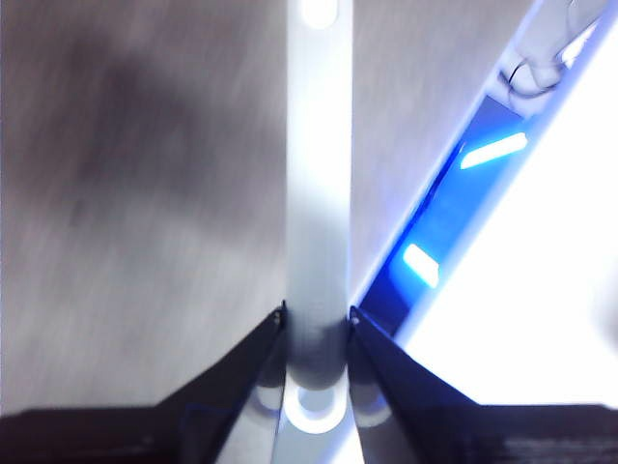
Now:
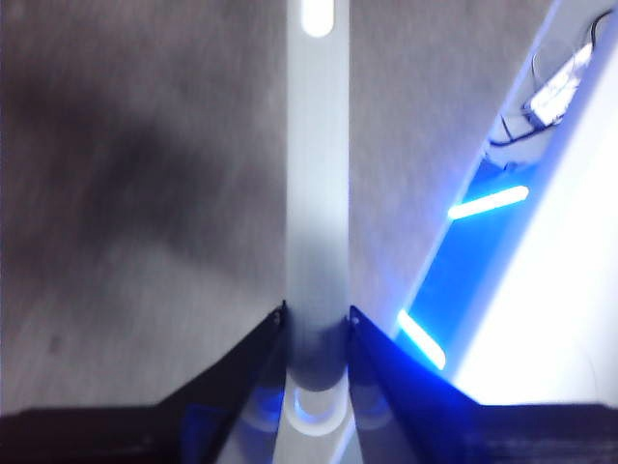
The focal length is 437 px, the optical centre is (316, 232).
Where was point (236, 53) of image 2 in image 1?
out of view
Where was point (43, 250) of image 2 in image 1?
[67, 132]
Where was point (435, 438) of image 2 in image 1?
on the gripper
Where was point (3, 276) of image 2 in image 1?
[29, 155]
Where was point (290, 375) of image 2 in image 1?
moved
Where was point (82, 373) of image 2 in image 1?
[104, 252]
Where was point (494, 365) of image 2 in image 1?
[501, 273]
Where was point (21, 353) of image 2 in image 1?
[46, 229]
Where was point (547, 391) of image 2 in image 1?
[552, 302]
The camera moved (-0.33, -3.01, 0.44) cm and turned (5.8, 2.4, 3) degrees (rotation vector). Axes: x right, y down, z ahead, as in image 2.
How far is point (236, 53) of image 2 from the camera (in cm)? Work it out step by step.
Same point in image 1: out of view, so can't triangulate
Estimated depth ~ 22.4 cm
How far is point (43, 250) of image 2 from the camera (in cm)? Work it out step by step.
Same point in image 1: (67, 132)
Lens distortion: small
Without the rotation = (67, 132) rotated by (-5.8, -2.4, -3) degrees = (43, 189)
Disparity in y = 189 - 250 = -61 px
Pixels from centre = 189 - 232 = -43 px
Depth = (focal length * move down - pixels from centre * move ahead) / disparity = (437 * (-3.01) - (-43) * 0.44) / (-61) = (-1315.37 - (-18.92)) / (-61) = -1296.45 / (-61) = 21.3 cm
